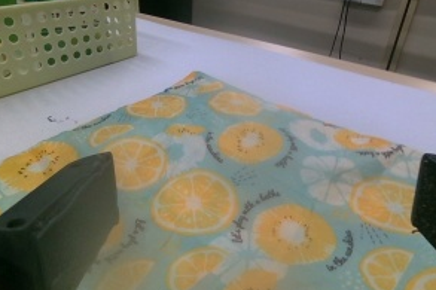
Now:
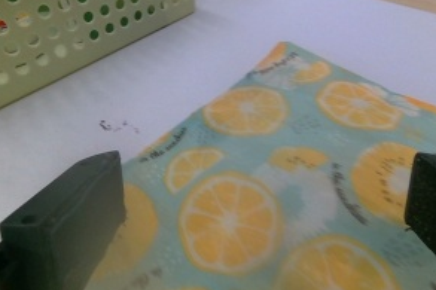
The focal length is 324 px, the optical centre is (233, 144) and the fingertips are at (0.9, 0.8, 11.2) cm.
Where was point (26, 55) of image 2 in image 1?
out of view
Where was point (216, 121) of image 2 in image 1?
[134, 111]
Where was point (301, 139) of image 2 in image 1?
[190, 120]
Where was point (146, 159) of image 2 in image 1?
[78, 129]
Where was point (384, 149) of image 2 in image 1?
[244, 124]
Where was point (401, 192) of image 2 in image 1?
[248, 146]
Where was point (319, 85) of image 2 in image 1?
[212, 93]
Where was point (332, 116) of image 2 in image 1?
[215, 109]
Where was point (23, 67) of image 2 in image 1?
out of view
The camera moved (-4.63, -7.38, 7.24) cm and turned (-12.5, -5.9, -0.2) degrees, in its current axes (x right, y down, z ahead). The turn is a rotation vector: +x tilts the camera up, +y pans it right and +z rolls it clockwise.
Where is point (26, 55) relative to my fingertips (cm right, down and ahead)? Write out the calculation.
In image 1: out of view, so can't triangulate
Depth: about 22.4 cm
Right of the camera: about -14.5 cm
Down from the camera: about -6.2 cm
From the fingertips = (right, down, depth) - fingertips = (-14.5, -6.2, 22.4) - (0.9, 0.8, 11.2) = (-15.4, -7.0, 11.2) cm
Would closing now pinch that exact spot? no
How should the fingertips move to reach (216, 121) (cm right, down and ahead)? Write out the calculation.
In image 1: (134, 111)
Lens distortion: small
Corrected for the turn = (134, 111) rotated by (12.5, 5.9, 0.2) degrees = (166, 38)
Disparity in y = 38 - 121 = -83 px
Pixels from centre = 38 - 144 = -106 px
Depth = (focal length * move down - pixels from centre * move ahead) / disparity = (324 * (-7.38) - (-106) * 7.24) / (-83) = (-2391.12 - (-767.44)) / (-83) = -1623.68 / (-83) = 19.6 cm
Right of the camera = (x - centre x) * depth / focal length = (216 - 233) * 19.6 / 324 = -1.0 cm
Down from the camera = (y - centre y) * depth / focal length = (121 - 144) * 19.6 / 324 = -1.4 cm
From the fingertips = (right, down, depth) - fingertips = (-1.0, -1.4, 19.6) - (0.9, 0.8, 11.2) = (-1.9, -2.2, 8.4) cm
Would closing now pinch that exact spot? no
